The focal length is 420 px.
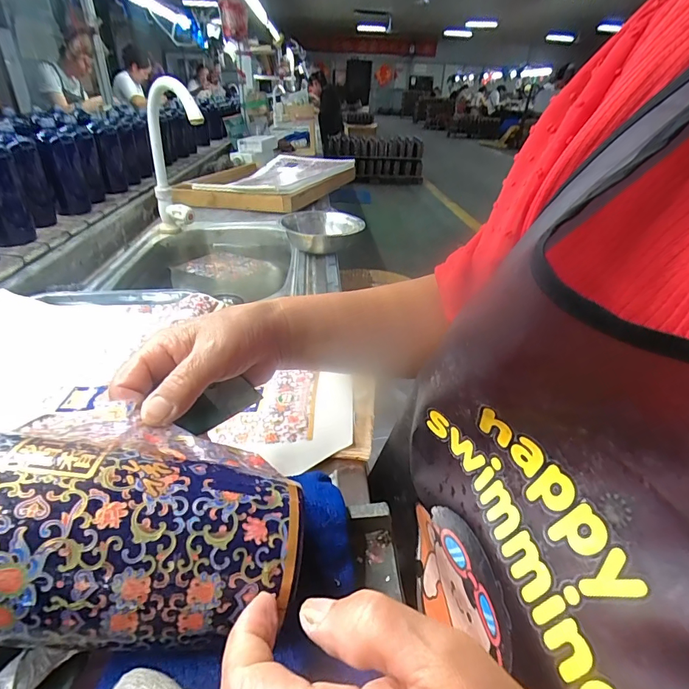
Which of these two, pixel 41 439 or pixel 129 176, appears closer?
pixel 41 439

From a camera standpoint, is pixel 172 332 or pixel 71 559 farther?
pixel 172 332

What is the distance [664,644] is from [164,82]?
96.6 cm

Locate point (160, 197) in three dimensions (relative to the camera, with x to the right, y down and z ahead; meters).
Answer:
(-0.397, -0.318, 0.913)

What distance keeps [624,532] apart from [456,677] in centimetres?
8.1

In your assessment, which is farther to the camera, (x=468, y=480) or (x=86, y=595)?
(x=468, y=480)

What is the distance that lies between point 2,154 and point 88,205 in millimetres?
284

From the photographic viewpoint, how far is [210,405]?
0.307 metres

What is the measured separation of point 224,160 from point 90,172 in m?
0.588

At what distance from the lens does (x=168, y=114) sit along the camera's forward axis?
5.748 feet

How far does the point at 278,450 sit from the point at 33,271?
564mm

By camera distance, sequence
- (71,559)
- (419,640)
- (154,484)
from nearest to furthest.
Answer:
(419,640) → (71,559) → (154,484)

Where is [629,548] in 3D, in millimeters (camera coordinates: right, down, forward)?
(104, 75, 155)

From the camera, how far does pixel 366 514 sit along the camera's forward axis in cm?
27.4

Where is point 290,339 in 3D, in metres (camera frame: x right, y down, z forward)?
(-0.041, -0.004, 0.321)

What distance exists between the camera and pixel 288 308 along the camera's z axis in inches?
12.47

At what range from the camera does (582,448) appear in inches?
6.75

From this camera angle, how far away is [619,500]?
16.1 centimetres

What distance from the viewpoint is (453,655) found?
14.0cm

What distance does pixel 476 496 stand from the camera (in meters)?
0.222

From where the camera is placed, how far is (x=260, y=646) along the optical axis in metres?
0.149

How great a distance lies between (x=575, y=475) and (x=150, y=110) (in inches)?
40.09

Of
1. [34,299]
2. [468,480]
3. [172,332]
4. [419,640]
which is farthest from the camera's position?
[34,299]
